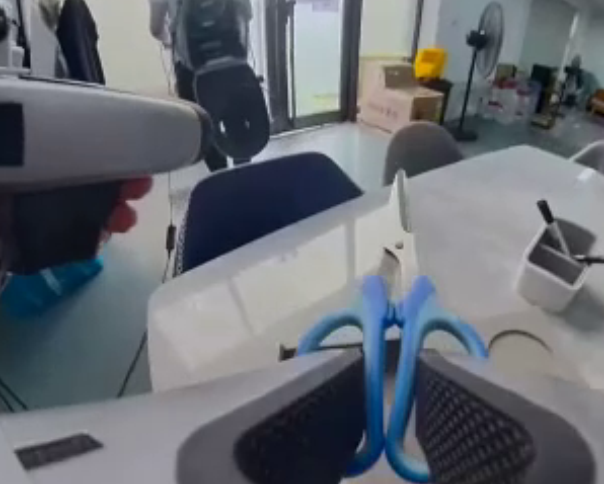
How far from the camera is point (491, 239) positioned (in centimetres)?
46.3

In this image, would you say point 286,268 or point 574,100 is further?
point 574,100

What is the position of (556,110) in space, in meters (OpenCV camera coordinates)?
(4.270, -2.266, 3.724)

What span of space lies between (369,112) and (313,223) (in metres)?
2.570

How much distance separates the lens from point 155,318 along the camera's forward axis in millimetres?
412

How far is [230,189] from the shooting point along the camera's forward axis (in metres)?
0.550

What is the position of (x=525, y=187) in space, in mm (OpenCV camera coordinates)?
(530, -125, 591)

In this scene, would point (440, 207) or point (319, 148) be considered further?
point (319, 148)

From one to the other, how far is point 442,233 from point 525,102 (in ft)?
13.282

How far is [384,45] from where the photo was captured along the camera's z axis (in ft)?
8.823

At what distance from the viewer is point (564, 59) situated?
3.765 m

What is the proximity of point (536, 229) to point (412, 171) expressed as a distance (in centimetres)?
37.8

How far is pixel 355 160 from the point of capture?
2.263 metres

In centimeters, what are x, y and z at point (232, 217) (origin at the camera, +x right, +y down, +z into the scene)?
(-12.3, -4.1, 55.4)

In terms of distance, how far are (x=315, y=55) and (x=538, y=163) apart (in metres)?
2.402

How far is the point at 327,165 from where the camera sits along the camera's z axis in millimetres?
600

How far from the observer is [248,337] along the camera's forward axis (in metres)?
0.382

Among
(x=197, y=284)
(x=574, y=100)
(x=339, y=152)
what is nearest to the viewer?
(x=197, y=284)

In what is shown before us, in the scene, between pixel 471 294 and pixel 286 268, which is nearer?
pixel 471 294

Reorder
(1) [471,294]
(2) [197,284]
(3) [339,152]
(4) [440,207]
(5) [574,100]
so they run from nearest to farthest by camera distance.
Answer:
1. (1) [471,294]
2. (2) [197,284]
3. (4) [440,207]
4. (3) [339,152]
5. (5) [574,100]

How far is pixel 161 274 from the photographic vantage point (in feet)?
5.717

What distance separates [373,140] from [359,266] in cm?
235.2

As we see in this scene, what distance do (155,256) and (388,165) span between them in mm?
1576
